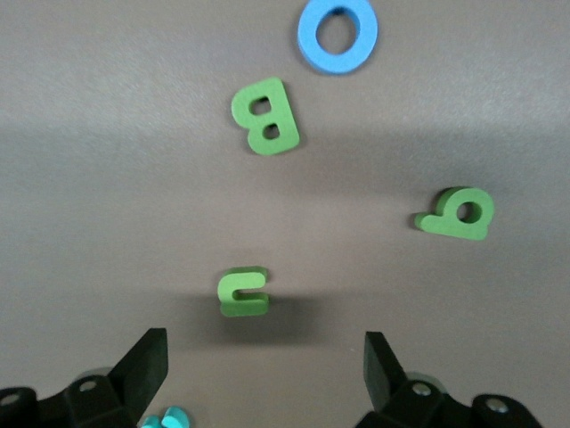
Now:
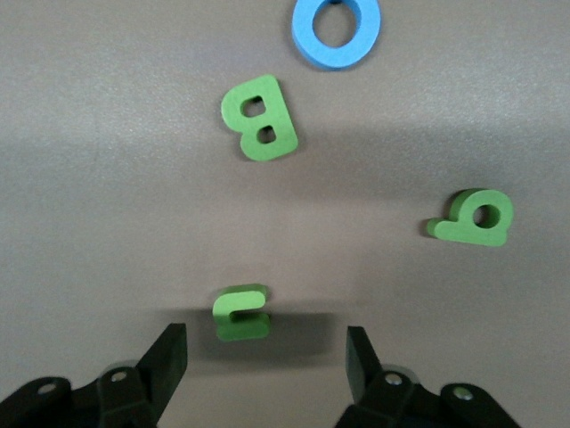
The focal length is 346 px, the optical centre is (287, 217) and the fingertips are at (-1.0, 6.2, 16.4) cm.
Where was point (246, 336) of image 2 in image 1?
[247, 313]
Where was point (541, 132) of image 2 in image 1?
[524, 137]
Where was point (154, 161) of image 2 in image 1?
[170, 152]
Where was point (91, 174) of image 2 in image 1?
[113, 162]
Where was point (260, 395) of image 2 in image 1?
[258, 368]
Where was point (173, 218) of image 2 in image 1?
[184, 204]
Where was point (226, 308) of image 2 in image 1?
[230, 287]
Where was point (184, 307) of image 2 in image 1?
[191, 285]
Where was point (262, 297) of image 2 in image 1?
[262, 278]
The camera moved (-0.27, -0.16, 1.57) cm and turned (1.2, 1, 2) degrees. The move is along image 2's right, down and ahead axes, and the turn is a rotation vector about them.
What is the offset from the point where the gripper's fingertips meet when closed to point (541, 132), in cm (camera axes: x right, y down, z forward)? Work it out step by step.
Match in image 1: (524, 137)
Lens distortion: small
With the camera's turn undone = (524, 137) rotated by (-1.2, -1, -2) degrees = (511, 138)
Shift in x = 511 - 541 = -30 px
Pixels from centre = 511 - 287 = 224 px
Depth = (focal length * move right - pixels from centre * move ahead) / shift = (346 * (-0.27) - 224 * 1.57) / (-30) = (-93.42 - 351.68) / (-30) = -445.1 / (-30) = 14.8 cm
Right of the camera = (x - centre x) * depth / focal length = (541 - 287) * 14.8 / 346 = 10.9 cm
Down from the camera = (y - centre y) * depth / focal length = (132 - 217) * 14.8 / 346 = -3.6 cm
Offset = (right, down, depth) - fingertips = (10.9, -3.6, 14.8) - (-1.0, 6.2, 16.4) = (11.9, -9.8, -1.6) cm
Is that point where the fingertips would close? no
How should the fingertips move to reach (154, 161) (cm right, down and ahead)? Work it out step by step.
Match in image 1: (170, 152)
Lens distortion: small
With the camera's turn undone = (170, 152) rotated by (-1.2, -1, -2) degrees = (162, 163)
Shift in x = 162 - 154 = 8 px, too small to triangulate
Depth by eye ~ 14.7 cm
Right of the camera = (x - centre x) * depth / focal length = (154 - 287) * 14.7 / 346 = -5.7 cm
Down from the camera = (y - centre y) * depth / focal length = (161 - 217) * 14.7 / 346 = -2.4 cm
Offset = (right, down, depth) - fingertips = (-5.7, -2.4, 14.7) - (-1.0, 6.2, 16.4) = (-4.7, -8.6, -1.7) cm
Is that point where the fingertips would close? no
